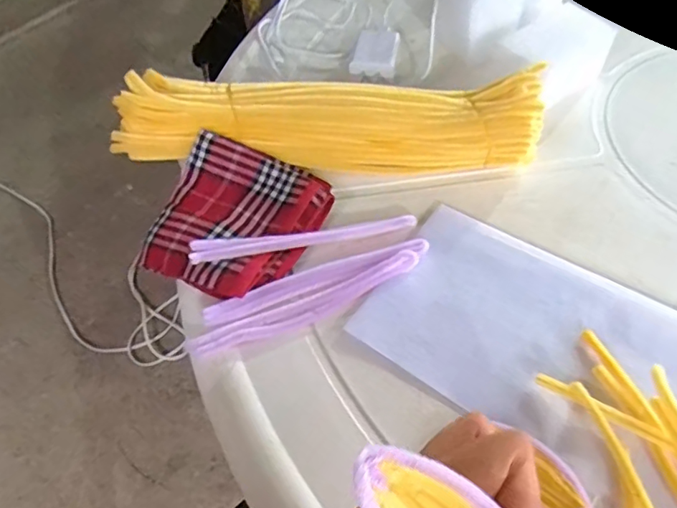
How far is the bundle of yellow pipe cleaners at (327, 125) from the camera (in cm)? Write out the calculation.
Endpoints: (121, 123), (542, 117)
Real span ≈ 30.4 cm
Span in the image = sqrt((542 - 121)^2 + (123 - 117)^2) = 421 px
Focal length ≈ 540 px
Depth = focal length * real span / span in the image = 540 * 30.4 / 421 = 39.0 cm
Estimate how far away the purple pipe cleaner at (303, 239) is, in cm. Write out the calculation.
Endpoints: (191, 252), (415, 225)
Real span ≈ 14.6 cm
Span in the image = sqrt((415 - 191)^2 + (252 - 225)^2) = 226 px
Depth = focal length * real span / span in the image = 540 * 14.6 / 226 = 34.9 cm
